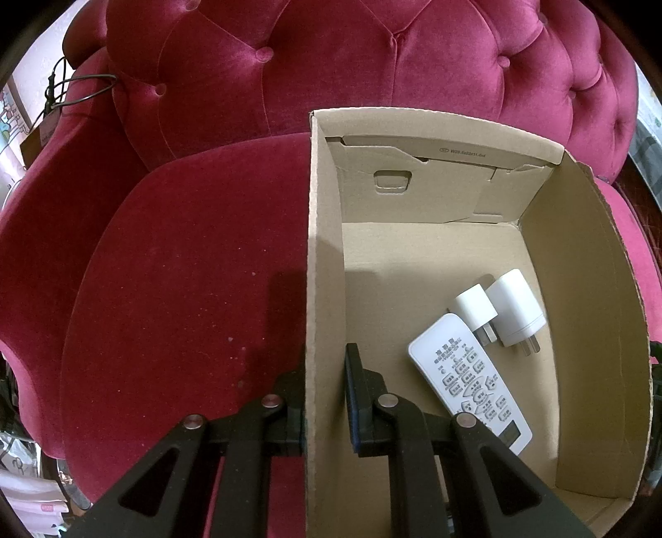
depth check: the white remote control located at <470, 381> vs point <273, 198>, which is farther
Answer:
Point <273, 198>
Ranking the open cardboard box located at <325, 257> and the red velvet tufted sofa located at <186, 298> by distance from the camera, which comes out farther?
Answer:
The red velvet tufted sofa
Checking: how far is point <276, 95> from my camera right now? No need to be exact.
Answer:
0.29m
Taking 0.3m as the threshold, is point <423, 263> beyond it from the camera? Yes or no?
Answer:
No
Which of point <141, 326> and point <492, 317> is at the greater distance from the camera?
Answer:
Point <141, 326>
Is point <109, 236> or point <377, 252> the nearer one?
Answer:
Point <377, 252>
